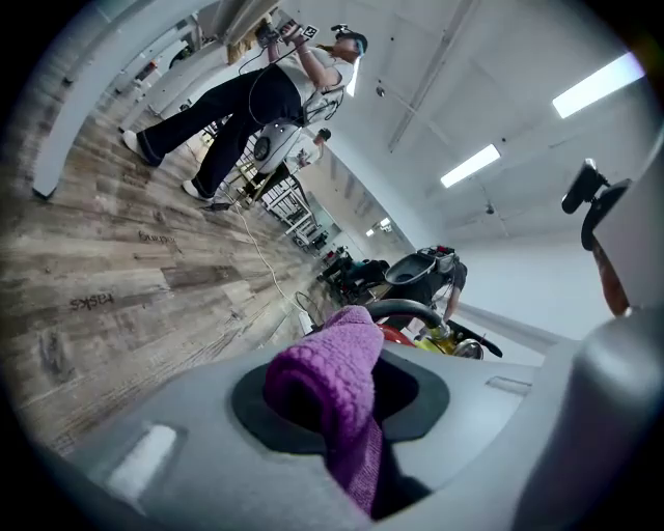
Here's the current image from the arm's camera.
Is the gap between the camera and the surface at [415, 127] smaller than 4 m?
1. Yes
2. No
1. Yes
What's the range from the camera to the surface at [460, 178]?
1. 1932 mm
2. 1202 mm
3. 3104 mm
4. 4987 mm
1. 1932 mm
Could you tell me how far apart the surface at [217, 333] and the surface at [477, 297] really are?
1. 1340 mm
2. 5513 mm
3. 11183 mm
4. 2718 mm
4. 2718 mm
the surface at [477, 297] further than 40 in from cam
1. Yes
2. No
1. Yes
